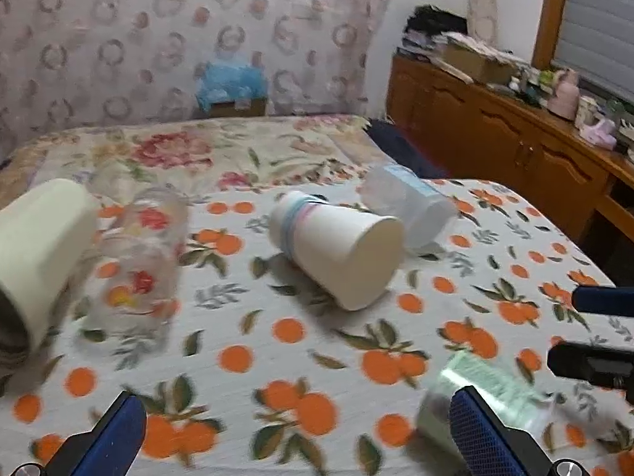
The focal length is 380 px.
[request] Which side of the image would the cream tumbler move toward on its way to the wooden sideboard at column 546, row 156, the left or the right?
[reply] Right
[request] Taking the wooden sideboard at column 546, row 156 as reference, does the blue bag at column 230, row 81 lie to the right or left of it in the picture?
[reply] Left
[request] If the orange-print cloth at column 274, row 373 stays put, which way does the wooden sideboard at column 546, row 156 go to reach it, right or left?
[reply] Left
